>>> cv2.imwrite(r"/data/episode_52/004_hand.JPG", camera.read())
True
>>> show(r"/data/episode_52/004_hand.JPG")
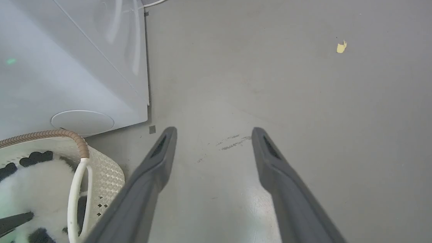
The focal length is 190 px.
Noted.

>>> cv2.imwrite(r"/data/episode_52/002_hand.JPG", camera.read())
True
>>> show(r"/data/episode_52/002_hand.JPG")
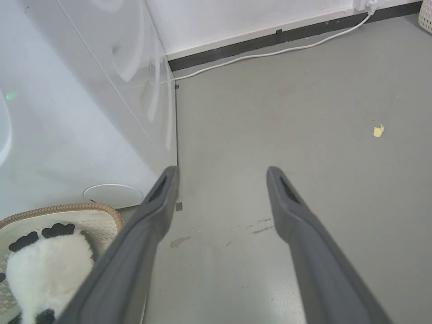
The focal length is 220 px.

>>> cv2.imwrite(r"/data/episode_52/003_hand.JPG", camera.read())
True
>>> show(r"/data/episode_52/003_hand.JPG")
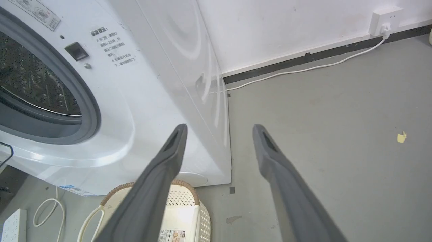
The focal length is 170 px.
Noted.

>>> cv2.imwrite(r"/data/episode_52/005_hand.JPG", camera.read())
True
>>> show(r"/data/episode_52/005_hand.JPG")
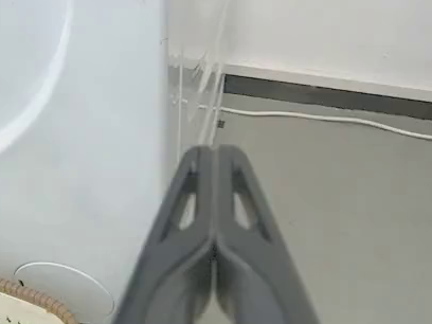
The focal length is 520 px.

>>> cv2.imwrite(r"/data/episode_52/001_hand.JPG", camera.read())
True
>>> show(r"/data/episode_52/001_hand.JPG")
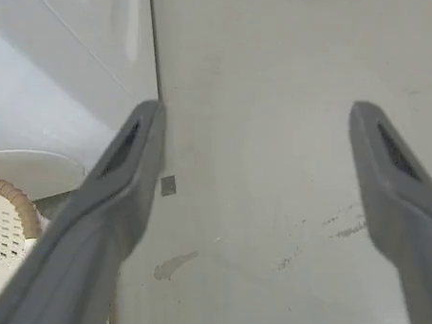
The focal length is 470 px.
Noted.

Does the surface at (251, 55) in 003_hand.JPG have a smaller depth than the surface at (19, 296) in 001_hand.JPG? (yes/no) no
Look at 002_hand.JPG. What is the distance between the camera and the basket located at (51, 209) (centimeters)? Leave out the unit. 38.5
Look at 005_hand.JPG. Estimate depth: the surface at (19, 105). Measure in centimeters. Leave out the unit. 41.8
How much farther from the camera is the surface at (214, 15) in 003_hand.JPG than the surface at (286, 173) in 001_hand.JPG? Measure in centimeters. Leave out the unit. 16.8
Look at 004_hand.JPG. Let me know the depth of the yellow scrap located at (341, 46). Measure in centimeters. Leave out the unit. 47.6
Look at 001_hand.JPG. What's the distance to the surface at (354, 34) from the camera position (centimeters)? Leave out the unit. 49.1
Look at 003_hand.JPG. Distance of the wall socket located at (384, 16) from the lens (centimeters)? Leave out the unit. 58.5
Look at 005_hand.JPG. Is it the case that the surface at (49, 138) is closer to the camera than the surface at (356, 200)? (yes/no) yes
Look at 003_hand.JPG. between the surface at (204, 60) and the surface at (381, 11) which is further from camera surface at (381, 11)
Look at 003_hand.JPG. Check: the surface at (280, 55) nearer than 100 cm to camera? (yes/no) yes
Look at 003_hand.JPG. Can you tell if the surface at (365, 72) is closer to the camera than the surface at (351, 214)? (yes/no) no
